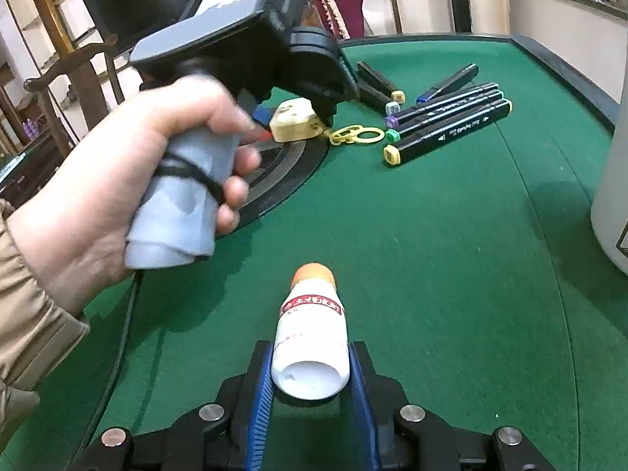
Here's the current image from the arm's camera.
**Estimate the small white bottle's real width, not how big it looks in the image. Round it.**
1 inch.

